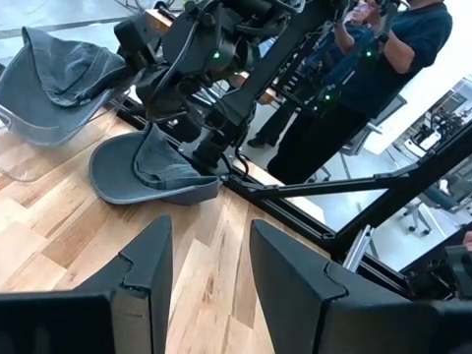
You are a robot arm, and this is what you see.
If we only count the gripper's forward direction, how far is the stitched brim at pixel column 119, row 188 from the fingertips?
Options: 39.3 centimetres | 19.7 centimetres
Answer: 39.3 centimetres
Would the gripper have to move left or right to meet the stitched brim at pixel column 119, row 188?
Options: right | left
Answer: left
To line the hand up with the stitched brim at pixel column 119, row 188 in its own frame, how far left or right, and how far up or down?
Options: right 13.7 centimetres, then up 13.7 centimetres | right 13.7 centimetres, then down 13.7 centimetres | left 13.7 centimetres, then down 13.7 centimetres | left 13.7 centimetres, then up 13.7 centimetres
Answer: left 13.7 centimetres, then down 13.7 centimetres
